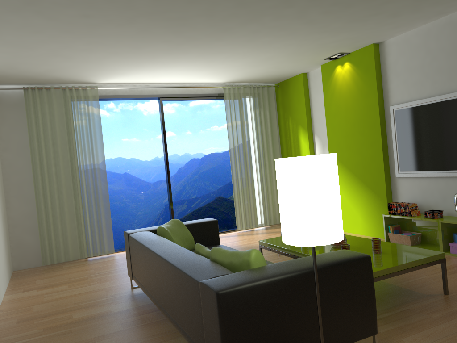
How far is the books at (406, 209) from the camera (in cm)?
497.5
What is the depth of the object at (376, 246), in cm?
342.6
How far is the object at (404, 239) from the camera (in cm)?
499.9
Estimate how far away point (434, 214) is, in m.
4.566
